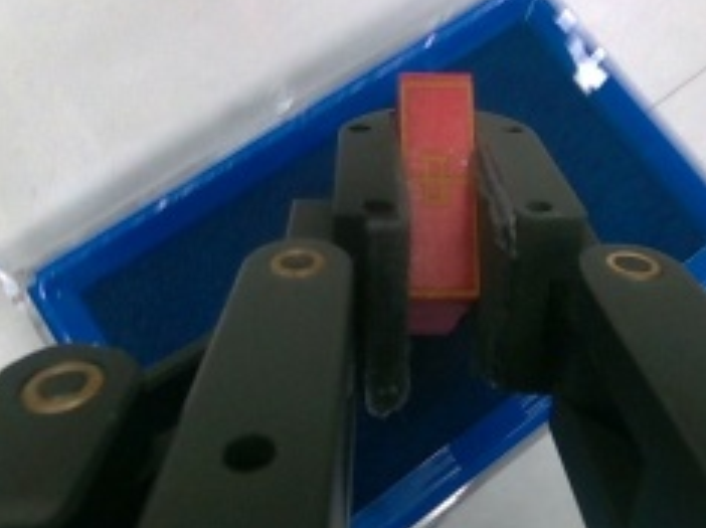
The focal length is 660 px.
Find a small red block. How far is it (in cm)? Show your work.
Position in the image: (435, 200)
Opposite edges: (435, 73), (440, 329)
Size in the image = sqrt((440 - 435)^2 + (329 - 73)^2) = 256 px
Real size ≈ 4.3 cm
Distance from the camera = focal length * real size / size in the image = 660 * 4.3 / 256 = 11.1 cm
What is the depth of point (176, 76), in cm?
16.2
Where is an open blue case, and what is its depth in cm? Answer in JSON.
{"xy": [650, 191], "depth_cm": 14.3}
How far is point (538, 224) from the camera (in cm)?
8.4
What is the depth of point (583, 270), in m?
0.079
